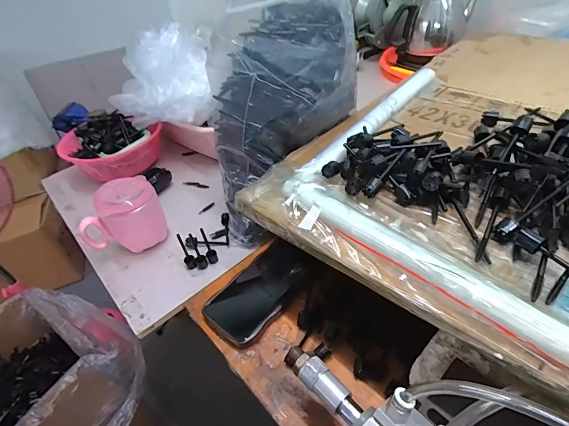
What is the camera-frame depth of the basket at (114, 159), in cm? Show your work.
Edges: (56, 151), (161, 129)
Real size across the line of sight ~ 20.9 cm
Size in pixels = sqrt((161 - 56)**2 + (151 - 129)**2) = 107 px
Focal length ~ 350 px
Depth = focal length * real size / size in pixels = 350 * 20.9 / 107 = 68.4 cm
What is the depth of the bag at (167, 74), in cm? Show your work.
Edges: (108, 100), (213, 100)
Real size across the line of sight ~ 18.5 cm
Size in pixels = 213 - 108 = 105 px
Depth = focal length * real size / size in pixels = 350 * 18.5 / 105 = 61.7 cm
